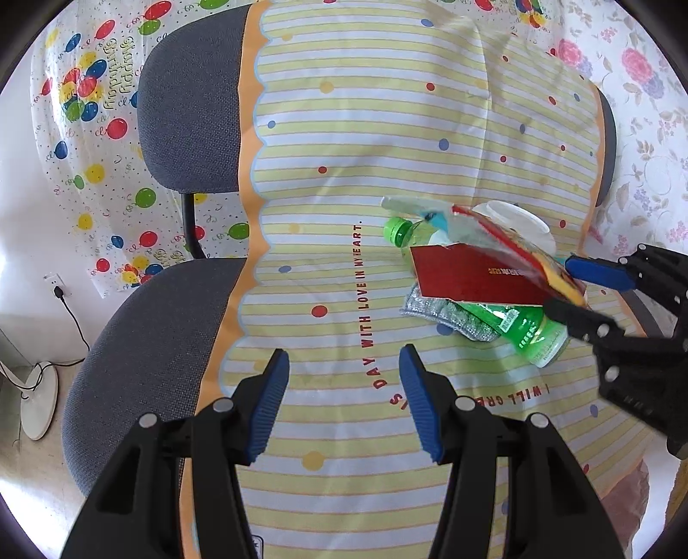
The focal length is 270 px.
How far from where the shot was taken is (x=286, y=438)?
0.164 m

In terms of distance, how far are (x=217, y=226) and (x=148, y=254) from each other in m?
0.192

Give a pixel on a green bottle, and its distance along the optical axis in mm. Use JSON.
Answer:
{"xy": [533, 331], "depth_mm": 162}

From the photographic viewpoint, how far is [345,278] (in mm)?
290

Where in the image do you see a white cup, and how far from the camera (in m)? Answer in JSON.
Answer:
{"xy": [511, 217], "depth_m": 0.247}

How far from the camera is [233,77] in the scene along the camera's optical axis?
214 millimetres

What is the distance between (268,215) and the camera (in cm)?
31.5

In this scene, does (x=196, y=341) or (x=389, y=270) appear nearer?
(x=196, y=341)

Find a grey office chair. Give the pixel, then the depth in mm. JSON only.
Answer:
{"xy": [180, 107], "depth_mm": 223}

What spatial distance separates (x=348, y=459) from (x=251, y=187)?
287 mm

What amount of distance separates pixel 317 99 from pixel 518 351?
31.2 cm

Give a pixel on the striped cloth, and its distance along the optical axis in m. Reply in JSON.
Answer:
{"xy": [386, 129], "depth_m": 0.246}

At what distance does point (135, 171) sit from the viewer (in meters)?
0.355

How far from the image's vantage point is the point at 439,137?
0.832 feet

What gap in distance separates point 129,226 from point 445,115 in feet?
2.011

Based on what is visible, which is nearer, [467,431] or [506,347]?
[467,431]

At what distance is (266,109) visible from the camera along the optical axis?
23.7 cm

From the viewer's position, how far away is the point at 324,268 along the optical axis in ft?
1.011

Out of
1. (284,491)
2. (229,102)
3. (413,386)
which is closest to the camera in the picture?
(413,386)

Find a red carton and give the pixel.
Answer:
(473,275)

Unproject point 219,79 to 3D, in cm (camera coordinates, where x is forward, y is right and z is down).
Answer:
(21.3, -14.6, -24.8)

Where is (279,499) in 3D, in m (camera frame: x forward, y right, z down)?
(0.130, -0.042, 0.138)
